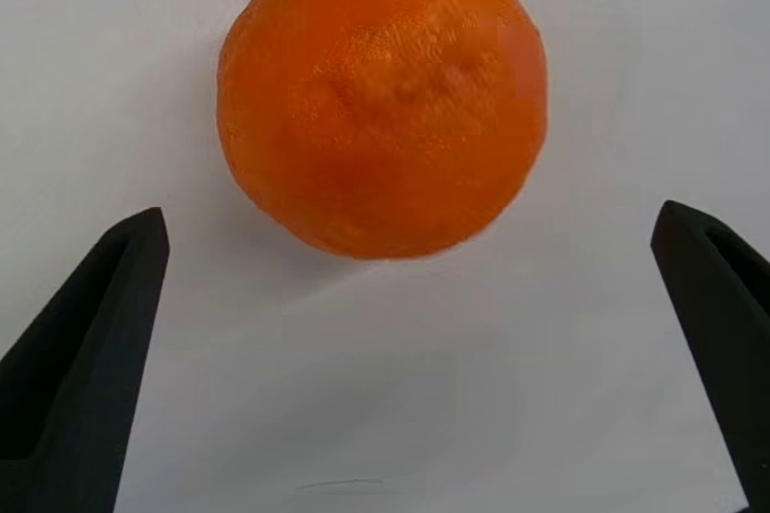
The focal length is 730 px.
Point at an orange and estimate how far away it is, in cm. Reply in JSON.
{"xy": [381, 59], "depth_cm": 13.3}
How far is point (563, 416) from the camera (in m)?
0.238
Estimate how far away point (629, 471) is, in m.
0.247
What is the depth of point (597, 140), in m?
0.221
